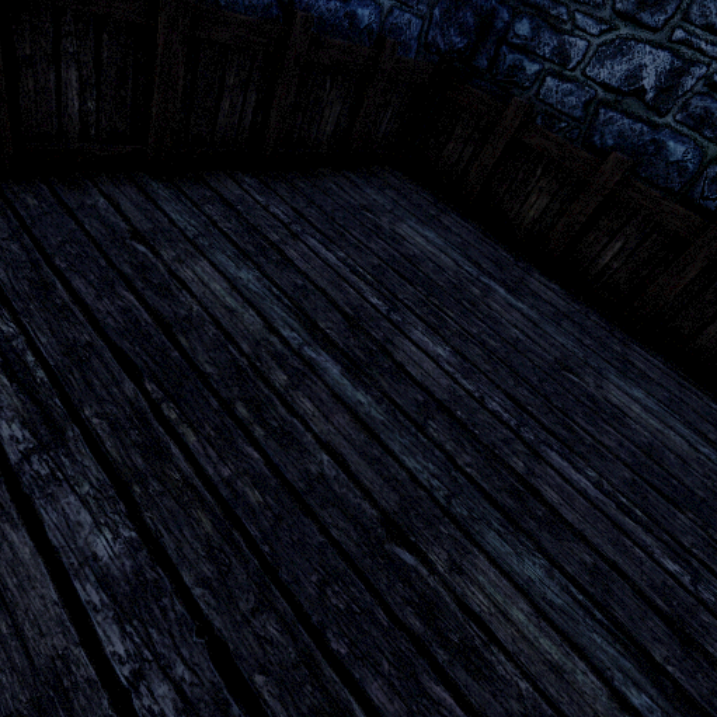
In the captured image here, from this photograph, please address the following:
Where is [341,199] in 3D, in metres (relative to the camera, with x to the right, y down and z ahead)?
(-0.15, -1.35, 3.77)

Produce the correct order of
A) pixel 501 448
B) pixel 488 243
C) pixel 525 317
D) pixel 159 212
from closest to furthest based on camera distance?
pixel 501 448 < pixel 159 212 < pixel 525 317 < pixel 488 243

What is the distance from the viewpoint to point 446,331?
2931 mm

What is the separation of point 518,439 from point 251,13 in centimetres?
306

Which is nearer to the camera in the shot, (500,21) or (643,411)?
(643,411)

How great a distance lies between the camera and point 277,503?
5.41 feet

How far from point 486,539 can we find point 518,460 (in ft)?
1.81

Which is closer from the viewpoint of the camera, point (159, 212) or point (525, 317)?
point (159, 212)

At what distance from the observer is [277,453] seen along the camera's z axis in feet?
5.88

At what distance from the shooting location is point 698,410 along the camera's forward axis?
352 centimetres

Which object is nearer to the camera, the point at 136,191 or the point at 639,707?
the point at 639,707

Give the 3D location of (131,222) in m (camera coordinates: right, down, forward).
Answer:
(-1.31, -0.78, 2.47)

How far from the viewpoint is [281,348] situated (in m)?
2.22

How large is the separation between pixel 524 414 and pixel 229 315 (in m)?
1.72

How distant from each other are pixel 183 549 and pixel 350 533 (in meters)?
0.59

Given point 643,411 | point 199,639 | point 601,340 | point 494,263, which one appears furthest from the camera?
point 494,263

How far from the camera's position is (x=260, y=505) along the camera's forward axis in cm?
161

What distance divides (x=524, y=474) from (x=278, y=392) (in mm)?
1270

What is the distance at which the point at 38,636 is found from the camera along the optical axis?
3.69ft

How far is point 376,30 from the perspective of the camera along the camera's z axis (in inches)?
141

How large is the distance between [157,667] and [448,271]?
10.2ft

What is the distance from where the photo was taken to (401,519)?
1815 mm

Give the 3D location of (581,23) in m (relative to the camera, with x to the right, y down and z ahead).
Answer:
(1.92, -2.90, 3.94)
